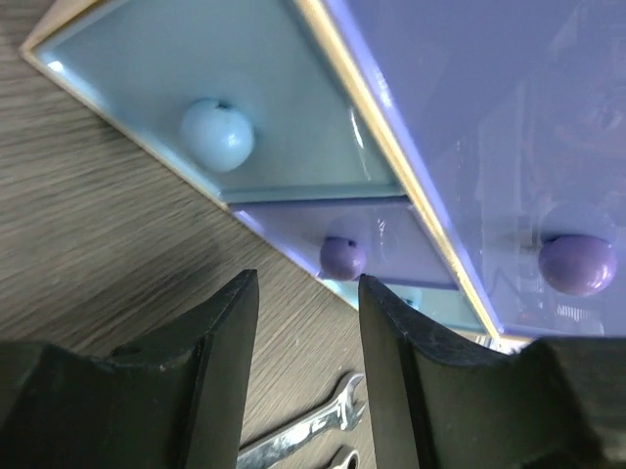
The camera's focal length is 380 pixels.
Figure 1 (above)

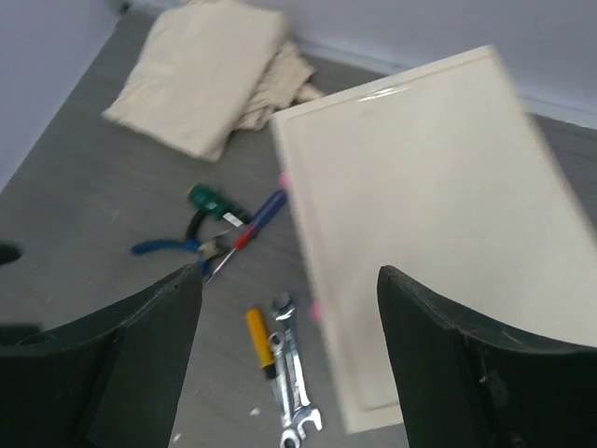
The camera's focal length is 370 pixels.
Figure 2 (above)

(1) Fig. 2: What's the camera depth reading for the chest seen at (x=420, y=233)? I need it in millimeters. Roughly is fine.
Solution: 237 millimeters
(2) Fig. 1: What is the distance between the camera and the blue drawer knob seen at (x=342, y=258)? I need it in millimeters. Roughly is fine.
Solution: 151 millimeters
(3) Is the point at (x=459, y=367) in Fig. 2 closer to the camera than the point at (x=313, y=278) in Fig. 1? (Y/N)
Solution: Y
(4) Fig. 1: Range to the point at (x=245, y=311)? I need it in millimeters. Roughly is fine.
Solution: 115 millimeters
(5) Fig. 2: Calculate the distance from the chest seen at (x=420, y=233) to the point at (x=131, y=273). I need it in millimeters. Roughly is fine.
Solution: 452 millimeters
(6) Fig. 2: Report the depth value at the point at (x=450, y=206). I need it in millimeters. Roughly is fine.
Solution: 238 millimeters
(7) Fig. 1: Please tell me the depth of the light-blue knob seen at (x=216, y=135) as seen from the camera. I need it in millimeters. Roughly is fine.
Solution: 94 millimeters
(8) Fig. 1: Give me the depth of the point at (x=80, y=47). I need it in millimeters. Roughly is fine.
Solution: 92 millimeters
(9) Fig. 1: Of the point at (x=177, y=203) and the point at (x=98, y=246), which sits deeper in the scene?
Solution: The point at (x=177, y=203)
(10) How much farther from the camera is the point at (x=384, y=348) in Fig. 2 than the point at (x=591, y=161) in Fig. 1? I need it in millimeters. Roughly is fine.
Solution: 141 millimeters
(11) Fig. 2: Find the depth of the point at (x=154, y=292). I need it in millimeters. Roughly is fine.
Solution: 110 millimeters
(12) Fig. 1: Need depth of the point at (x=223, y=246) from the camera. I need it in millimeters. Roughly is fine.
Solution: 154 millimeters
